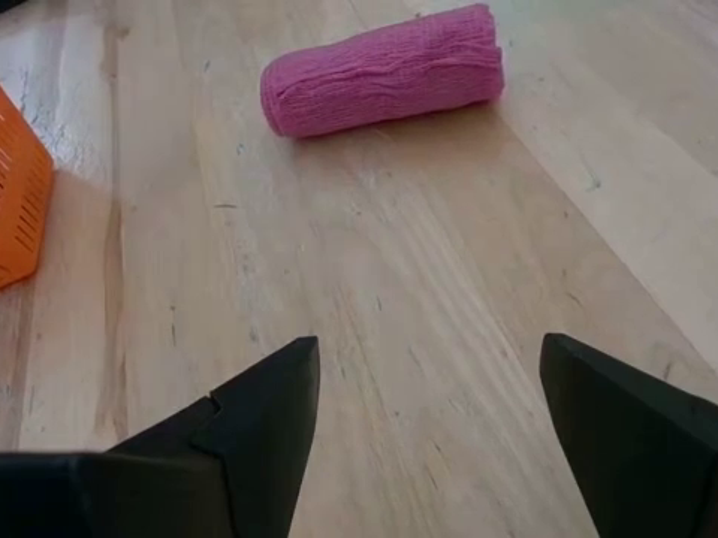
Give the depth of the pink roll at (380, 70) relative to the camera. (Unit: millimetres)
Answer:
Roughly 207 millimetres.
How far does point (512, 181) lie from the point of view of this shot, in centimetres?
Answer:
Roughly 19.0 centimetres.
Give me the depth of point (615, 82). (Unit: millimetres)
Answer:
Roughly 203 millimetres.
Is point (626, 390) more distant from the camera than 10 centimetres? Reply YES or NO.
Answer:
NO.
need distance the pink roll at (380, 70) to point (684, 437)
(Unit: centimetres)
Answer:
Roughly 18.4 centimetres.
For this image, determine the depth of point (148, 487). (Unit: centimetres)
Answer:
Roughly 4.4 centimetres.
